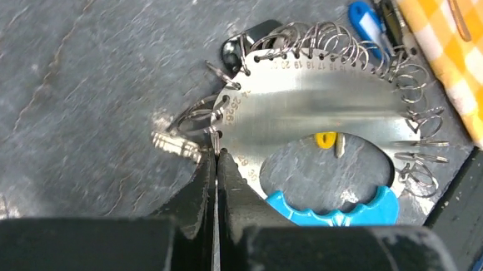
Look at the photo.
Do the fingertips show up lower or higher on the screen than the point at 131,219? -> Higher
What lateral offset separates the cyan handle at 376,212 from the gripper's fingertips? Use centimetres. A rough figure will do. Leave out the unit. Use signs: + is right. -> 10
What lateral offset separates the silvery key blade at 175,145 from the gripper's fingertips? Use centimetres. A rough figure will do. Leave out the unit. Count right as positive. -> -2
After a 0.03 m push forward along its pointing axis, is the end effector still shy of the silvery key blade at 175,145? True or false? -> False
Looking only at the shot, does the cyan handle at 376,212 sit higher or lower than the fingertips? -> Lower
